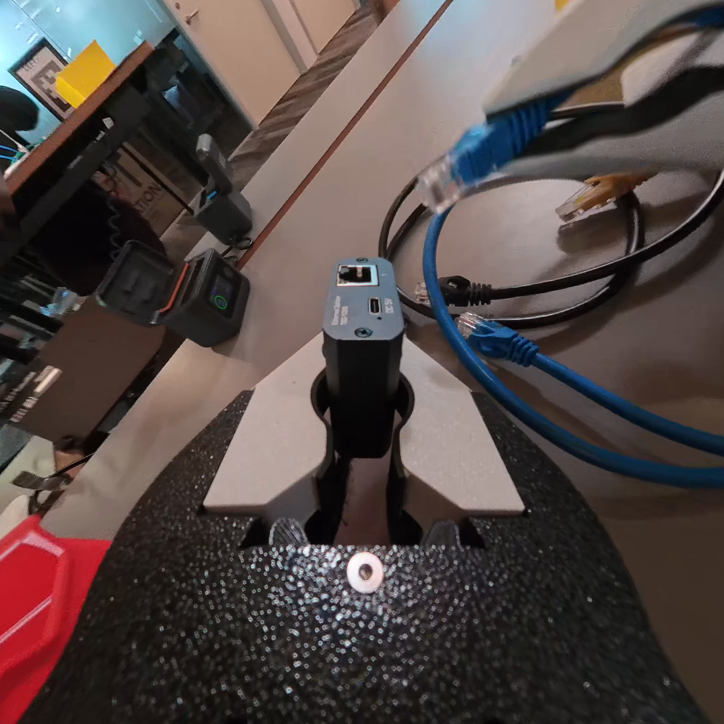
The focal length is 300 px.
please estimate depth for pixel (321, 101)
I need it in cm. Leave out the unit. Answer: 49.4
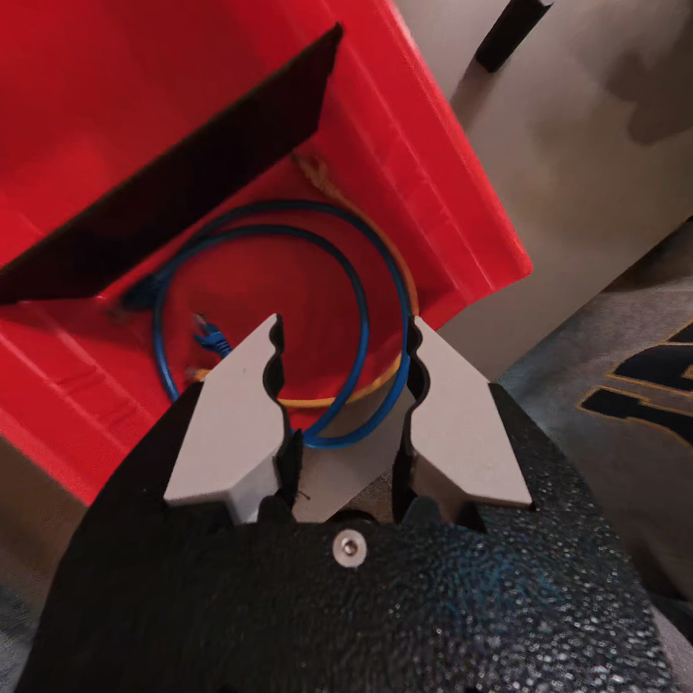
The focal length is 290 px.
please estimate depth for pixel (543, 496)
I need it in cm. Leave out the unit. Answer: 6.2
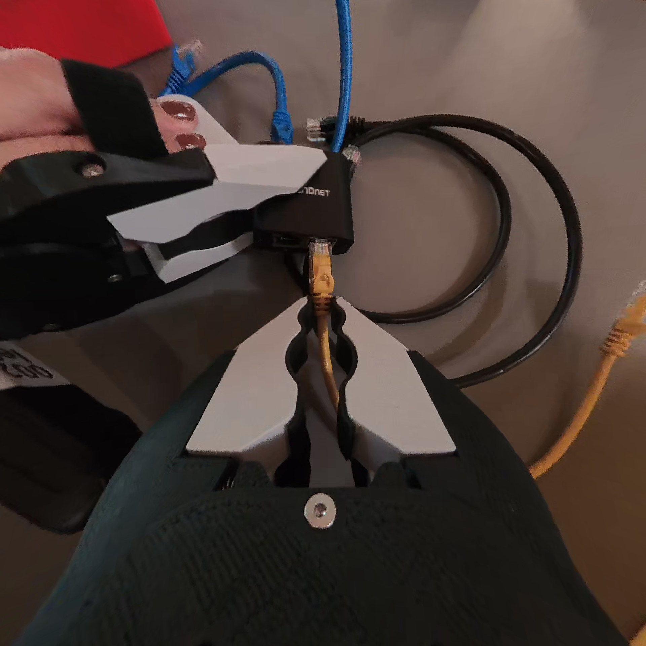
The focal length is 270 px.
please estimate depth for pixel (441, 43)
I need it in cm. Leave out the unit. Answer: 20.2
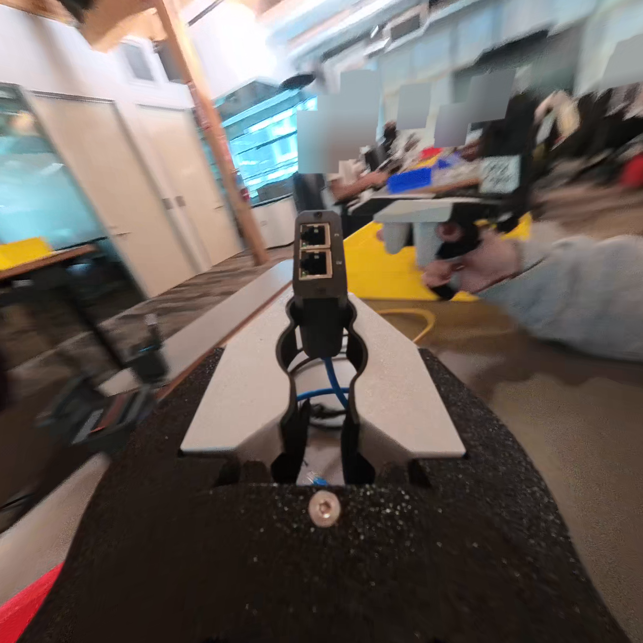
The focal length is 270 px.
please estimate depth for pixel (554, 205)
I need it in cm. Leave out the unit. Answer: 290.9
